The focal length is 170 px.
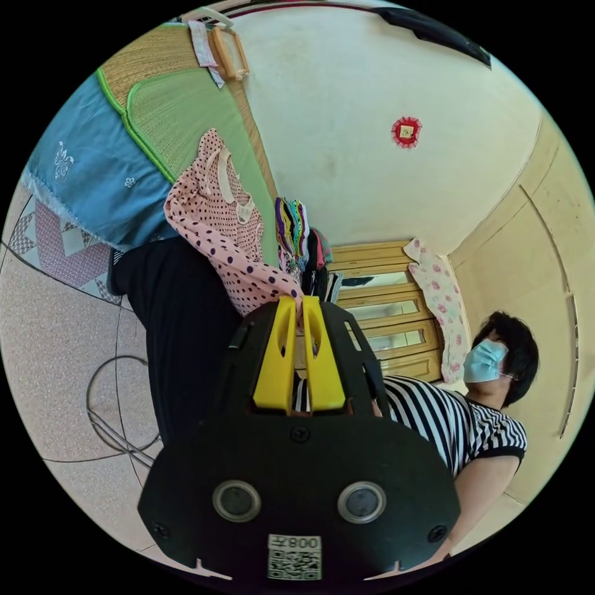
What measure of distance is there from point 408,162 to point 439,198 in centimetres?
82.8

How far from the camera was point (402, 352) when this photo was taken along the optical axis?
209.5cm

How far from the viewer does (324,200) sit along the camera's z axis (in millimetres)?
1816

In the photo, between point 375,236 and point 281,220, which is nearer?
point 281,220

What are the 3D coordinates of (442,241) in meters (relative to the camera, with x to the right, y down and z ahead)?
(2.726, -1.123, 2.515)

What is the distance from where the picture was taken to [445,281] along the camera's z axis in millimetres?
2169

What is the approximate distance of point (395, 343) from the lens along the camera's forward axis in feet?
7.180

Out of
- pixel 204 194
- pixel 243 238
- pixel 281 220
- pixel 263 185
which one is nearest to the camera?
pixel 204 194

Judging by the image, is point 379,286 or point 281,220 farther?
point 379,286

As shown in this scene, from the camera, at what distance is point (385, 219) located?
2.109 meters

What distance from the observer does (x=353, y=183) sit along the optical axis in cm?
157.3

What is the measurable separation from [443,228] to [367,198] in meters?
1.638

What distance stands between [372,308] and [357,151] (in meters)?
1.960

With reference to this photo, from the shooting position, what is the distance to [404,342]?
2.165 meters

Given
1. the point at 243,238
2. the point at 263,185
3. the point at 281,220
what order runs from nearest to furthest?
the point at 243,238 → the point at 263,185 → the point at 281,220

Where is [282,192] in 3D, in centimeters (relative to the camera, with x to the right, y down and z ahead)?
(-17.3, -117.5, 167.9)

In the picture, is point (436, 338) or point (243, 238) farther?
point (436, 338)

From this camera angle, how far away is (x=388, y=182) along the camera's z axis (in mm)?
1512

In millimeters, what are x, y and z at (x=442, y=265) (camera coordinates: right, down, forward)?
(2387, -586, 2286)

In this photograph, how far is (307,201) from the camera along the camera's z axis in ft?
6.024

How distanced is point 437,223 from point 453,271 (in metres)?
1.627

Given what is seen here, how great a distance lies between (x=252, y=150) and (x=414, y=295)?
2.635m

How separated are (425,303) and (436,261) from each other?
0.781 m
